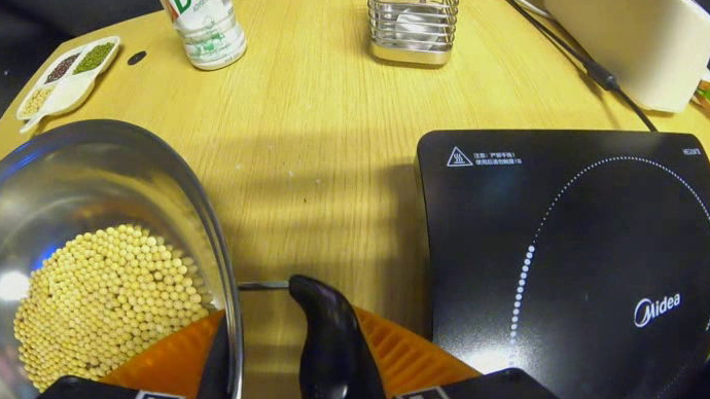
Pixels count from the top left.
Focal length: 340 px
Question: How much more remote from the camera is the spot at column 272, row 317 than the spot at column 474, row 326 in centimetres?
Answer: 5.6 centimeters

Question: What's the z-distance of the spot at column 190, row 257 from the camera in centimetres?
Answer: 18.0 centimeters

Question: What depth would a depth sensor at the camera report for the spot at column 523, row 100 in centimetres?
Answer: 25.8 centimeters

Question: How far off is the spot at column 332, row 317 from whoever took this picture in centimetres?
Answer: 12.2 centimeters

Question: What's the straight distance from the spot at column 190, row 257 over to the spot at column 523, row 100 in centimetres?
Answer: 29.7 centimeters

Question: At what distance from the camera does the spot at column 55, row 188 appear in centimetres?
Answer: 16.9 centimeters

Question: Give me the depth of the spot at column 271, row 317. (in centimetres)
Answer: 18.4 centimeters

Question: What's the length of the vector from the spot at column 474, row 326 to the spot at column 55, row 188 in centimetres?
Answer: 28.1 centimeters

